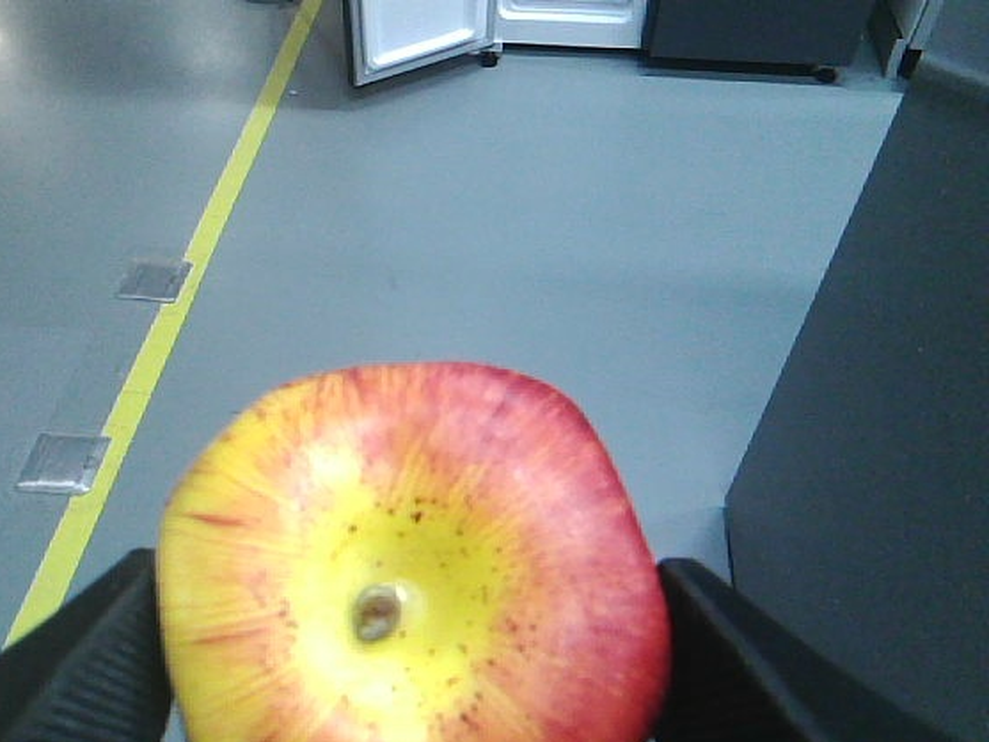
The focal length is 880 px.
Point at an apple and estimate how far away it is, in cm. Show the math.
Pixel: (414, 625)
Opposite edges: (160, 607), (664, 607)
Apparent span = 664 - 160 = 504 px
Actual span ≈ 6.0 cm
Distance = focal length · actual span / apparent span = 880 · 6.0 / 504 = 10.5 cm
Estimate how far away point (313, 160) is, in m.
1.963
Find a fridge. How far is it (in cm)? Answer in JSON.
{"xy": [398, 36], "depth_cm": 203.6}
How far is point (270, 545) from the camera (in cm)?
10.3
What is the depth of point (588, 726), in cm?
10.0
